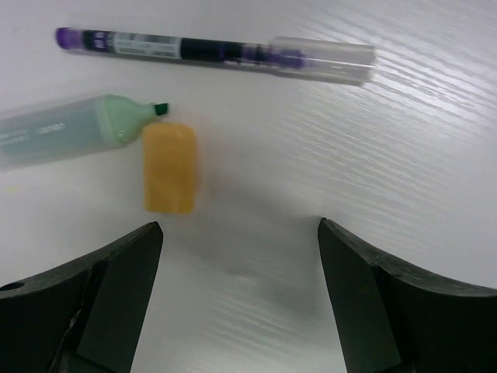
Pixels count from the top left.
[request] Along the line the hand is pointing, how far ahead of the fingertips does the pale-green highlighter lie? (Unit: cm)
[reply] 2.7
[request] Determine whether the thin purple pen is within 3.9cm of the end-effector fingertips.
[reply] No.
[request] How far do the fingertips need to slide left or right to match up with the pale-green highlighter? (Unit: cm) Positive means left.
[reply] 7.2
